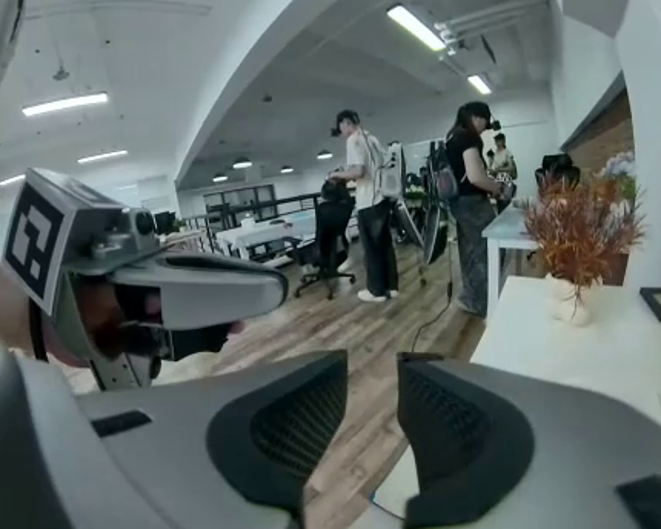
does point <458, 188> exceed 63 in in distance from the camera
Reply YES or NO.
NO

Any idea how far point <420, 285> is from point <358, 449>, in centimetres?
roughly 157.7 cm

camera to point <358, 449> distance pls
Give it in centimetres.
roughly 87.0 cm

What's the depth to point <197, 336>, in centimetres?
roughly 17.6 cm

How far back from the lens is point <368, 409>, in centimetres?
roughly 105.1 cm

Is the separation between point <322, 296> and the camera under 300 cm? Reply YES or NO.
YES

